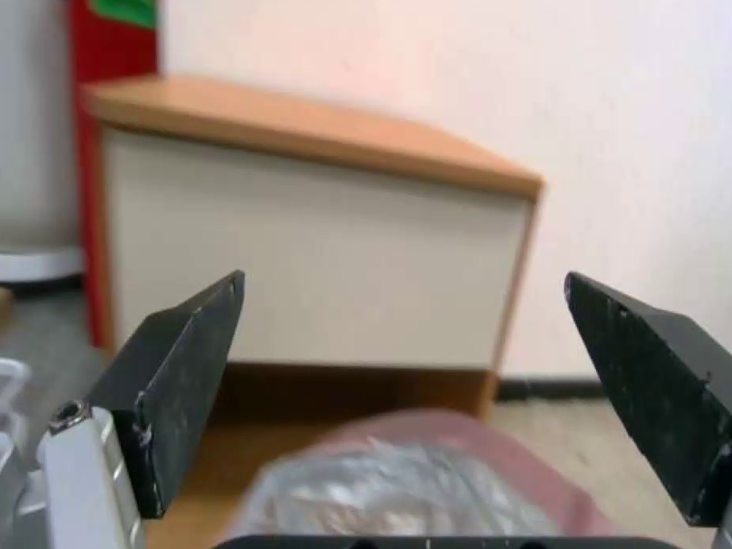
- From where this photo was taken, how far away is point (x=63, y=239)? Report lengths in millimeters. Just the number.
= 850
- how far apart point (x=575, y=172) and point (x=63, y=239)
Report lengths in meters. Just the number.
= 1.085
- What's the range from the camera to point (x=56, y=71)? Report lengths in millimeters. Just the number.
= 747
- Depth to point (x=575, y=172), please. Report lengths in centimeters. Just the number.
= 76.0
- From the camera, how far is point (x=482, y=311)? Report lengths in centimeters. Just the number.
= 39.2
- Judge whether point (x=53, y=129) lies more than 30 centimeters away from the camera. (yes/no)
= yes
